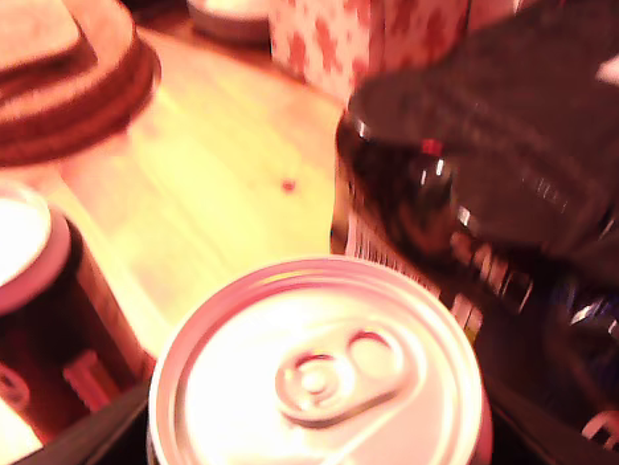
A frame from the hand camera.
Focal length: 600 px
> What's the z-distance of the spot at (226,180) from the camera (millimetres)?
approximately 408 mm
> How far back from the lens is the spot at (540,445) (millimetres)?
approximately 96 mm
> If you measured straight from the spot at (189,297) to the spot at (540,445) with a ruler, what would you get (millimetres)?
approximately 271 mm
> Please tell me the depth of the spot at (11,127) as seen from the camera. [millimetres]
approximately 418 mm
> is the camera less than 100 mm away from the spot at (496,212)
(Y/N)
N
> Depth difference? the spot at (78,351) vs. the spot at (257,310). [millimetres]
approximately 137 mm
